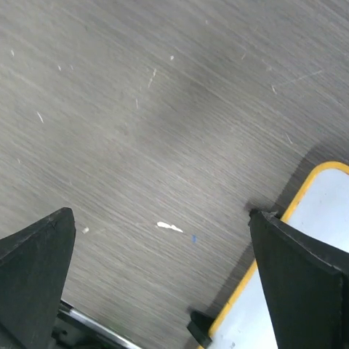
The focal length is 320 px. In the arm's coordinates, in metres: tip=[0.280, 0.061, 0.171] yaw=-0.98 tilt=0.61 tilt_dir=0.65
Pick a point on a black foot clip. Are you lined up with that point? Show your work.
Black foot clip: pixel (198, 326)
Where the gripper would land if lowered straight down: (171, 154)
Error right in the picture ~ 0.031 m
Error up in the picture ~ -0.188 m
Picture right, in the arm's axes = (cos(yaw), sin(yaw)) = (cos(-0.98), sin(-0.98)) = (0.557, -0.830)
Picture up, in the arm's axes = (-sin(yaw), cos(yaw)) = (0.830, 0.557)
Move = error right * picture right + error up * picture up = 0.031 * (0.557, -0.830) + (-0.188) * (0.830, 0.557) = (-0.139, -0.130) m
New position = tip + move = (0.280, 0.061) + (-0.139, -0.130) = (0.141, -0.069) m
Length of the move = sqrt((-0.139)**2 + (-0.130)**2) = 0.190 m
Lined up (within 0.02 m)? 0.190 >= 0.02, so no
